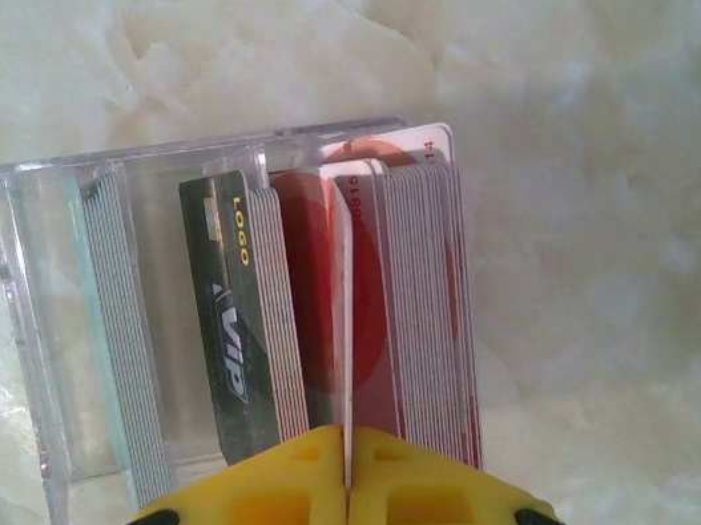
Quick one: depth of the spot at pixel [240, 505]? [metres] Close to 0.07 metres.
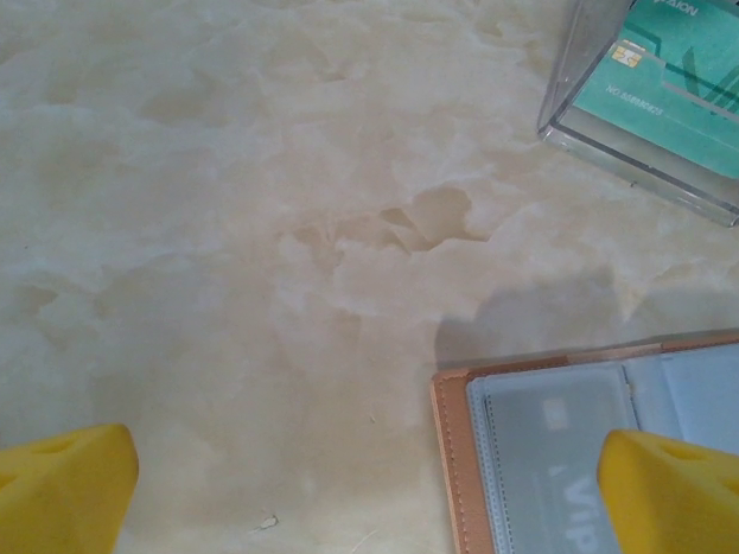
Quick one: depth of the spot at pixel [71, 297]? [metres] Close to 0.16 metres.
